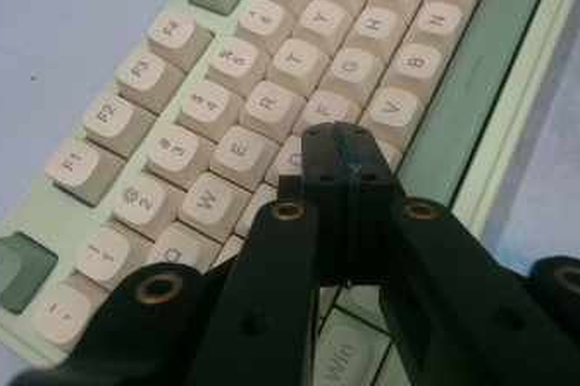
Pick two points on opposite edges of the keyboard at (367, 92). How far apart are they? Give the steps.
Actual size ≈ 19.6 cm
Edges: (17, 200), (558, 34)
Size in the image = √((558 − 17)² + (200 − 34)²) = 566 px
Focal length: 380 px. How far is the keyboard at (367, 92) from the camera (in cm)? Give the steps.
Distance from the camera = focal length × actual size / size in the image = 380 × 19.6 / 566 = 13.2 cm
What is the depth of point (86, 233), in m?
0.120
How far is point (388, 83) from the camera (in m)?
0.123
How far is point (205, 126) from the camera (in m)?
0.122
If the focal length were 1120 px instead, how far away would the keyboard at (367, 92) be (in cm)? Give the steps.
Distance from the camera = focal length × actual size / size in the image = 1120 × 19.6 / 566 = 38.8 cm
